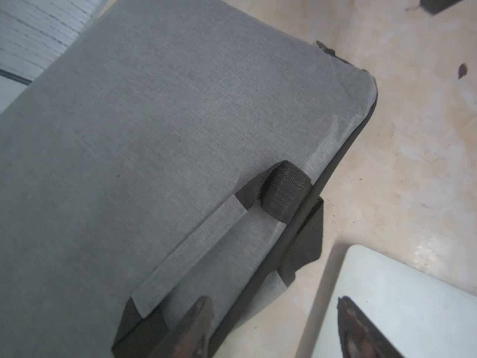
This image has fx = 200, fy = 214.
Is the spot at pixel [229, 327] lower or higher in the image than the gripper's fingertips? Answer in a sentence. In the image, the spot at pixel [229, 327] appears lower than the gripper's fingertips.
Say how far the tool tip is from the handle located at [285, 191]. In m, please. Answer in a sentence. The Euclidean distance from the gripper fingertips to the handle located at [285, 191] is 0.06 meters.
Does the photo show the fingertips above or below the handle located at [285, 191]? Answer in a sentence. In the photo, the fingertips are below the handle located at [285, 191].
